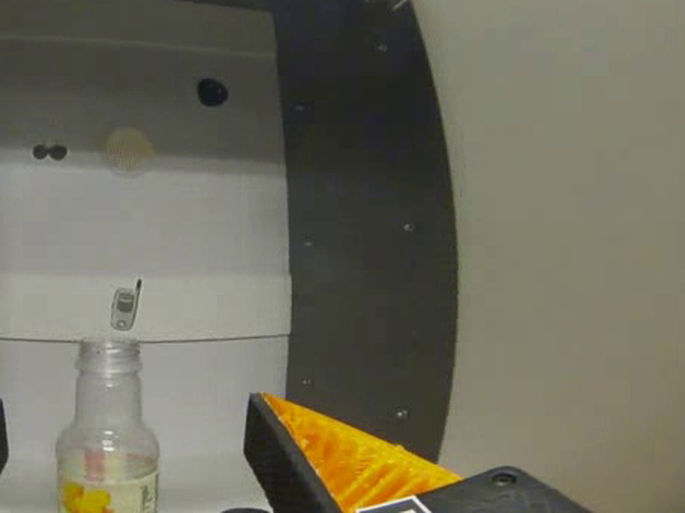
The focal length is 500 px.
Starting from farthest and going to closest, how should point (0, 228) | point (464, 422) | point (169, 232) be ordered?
1. point (169, 232)
2. point (0, 228)
3. point (464, 422)

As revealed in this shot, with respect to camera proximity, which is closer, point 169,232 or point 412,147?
point 412,147

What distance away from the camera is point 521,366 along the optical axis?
0.257 metres

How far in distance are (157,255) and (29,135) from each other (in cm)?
18.5

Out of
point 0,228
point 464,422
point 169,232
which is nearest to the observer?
point 464,422

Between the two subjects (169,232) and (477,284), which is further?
(169,232)

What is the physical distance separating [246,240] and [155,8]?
1.053 feet

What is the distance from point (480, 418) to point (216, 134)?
39.4cm

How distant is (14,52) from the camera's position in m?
0.367

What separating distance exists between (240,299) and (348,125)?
218 mm

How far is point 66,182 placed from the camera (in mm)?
393

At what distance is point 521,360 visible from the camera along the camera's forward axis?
25.7 cm

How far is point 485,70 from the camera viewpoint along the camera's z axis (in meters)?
0.268

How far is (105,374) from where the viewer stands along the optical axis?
22.3cm

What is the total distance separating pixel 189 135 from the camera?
1.524ft

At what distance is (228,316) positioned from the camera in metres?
0.470

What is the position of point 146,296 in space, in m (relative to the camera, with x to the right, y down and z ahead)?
(-0.180, 0.046, 0.428)

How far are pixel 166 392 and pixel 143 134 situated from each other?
29.5 centimetres

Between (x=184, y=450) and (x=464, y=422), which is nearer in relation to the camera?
(x=464, y=422)

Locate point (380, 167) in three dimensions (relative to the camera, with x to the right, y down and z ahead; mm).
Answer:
(31, -74, 368)

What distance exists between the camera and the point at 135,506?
224 millimetres

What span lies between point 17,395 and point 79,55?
0.403 meters

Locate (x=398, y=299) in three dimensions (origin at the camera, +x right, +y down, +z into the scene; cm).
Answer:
(4.2, 3.5, 35.1)
